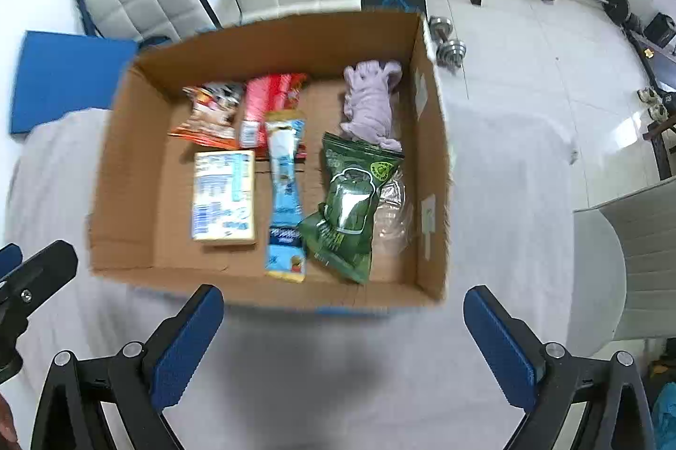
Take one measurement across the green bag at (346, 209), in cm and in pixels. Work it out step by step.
True size ~ 12.4 cm
Endpoints: (329, 269), (366, 142)
Size in pixels = sqrt((366 - 329)**2 + (269 - 142)**2) = 132 px
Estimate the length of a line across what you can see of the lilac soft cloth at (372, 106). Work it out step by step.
True size ~ 5.0 cm
Endpoints: (342, 106), (392, 106)
Size in pixels = 392 - 342 = 50 px
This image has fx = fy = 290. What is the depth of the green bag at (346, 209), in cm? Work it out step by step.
Distance = focal length * true size / size in pixels = 290 * 12.4 / 132 = 27.2 cm
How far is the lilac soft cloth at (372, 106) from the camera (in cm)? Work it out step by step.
Distance = focal length * true size / size in pixels = 290 * 5.0 / 50 = 29.0 cm
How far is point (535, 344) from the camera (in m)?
0.067
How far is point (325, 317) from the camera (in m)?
0.280
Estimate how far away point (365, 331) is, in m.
0.273
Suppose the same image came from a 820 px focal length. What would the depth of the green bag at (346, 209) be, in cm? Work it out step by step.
Distance = focal length * true size / size in pixels = 820 * 12.4 / 132 = 77.0 cm
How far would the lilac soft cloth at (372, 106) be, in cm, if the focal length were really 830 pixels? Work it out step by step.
Distance = focal length * true size / size in pixels = 830 * 5.0 / 50 = 83.0 cm
